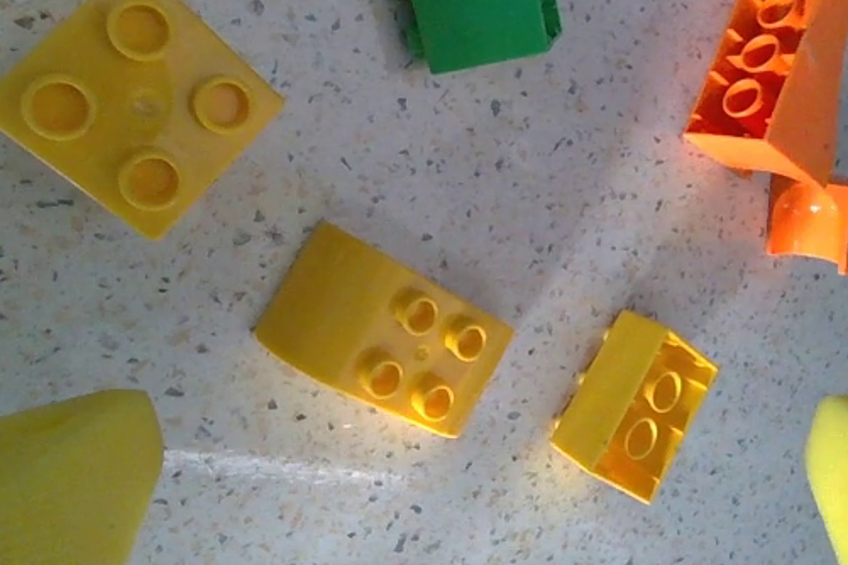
Question: Which side of the gripper, right or left, faces away from the flat yellow square in the camera image?
Answer: right

Question: Where should a robot be, left or right of the flat yellow square, to push it away from the side edge of the picture it's nearest?
Answer: left

